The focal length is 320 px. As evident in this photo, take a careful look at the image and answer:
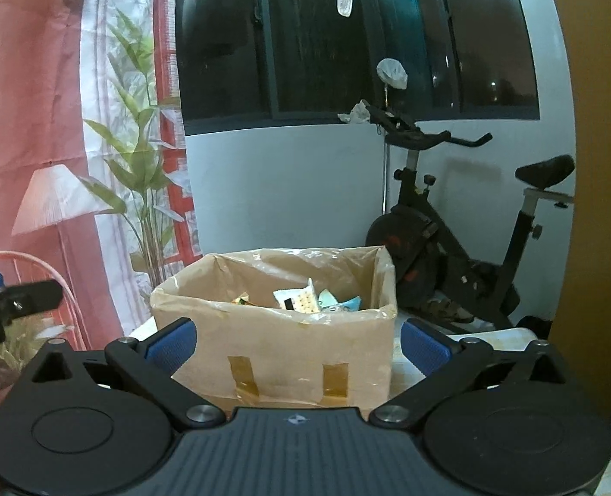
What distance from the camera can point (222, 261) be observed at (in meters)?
0.544

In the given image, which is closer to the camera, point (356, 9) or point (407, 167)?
point (407, 167)

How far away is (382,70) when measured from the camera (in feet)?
5.183

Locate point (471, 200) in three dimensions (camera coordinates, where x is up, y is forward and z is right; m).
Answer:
(0.222, 1.362, 0.780)

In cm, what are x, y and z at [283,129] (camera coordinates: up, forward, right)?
(54.1, 139.5, -10.1)

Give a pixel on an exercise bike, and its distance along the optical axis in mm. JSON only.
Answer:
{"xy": [448, 236], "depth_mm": 1256}

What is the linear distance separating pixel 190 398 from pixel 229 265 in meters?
0.493

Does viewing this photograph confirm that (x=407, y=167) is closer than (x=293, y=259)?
No

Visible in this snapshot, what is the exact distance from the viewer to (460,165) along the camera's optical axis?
54.04 inches

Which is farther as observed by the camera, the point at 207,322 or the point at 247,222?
the point at 247,222

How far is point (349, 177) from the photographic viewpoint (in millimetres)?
1643

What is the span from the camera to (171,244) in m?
0.882

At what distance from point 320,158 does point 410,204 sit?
48.7 cm

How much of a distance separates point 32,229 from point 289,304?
1.709 feet

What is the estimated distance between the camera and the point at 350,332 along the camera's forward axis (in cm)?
31.1

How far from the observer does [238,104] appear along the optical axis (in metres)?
1.391

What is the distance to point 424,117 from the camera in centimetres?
158.1

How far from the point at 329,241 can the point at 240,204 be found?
1.701 feet
